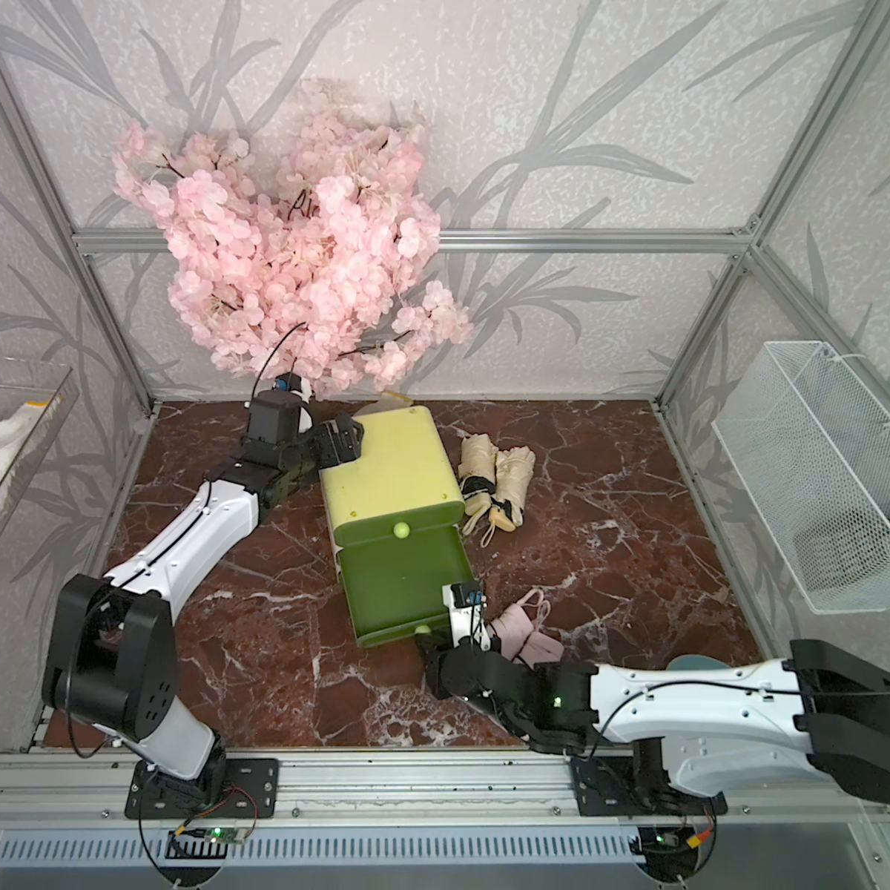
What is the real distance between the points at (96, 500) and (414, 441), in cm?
66.3
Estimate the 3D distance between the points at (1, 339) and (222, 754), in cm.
67.4
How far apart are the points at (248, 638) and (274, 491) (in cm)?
36.8
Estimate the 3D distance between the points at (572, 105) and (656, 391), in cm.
67.6
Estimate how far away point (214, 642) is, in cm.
88.5
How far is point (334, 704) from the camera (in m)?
0.826
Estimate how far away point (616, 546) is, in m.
1.000
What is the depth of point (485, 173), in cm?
89.9
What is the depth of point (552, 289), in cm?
107.4
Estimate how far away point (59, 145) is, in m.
0.854
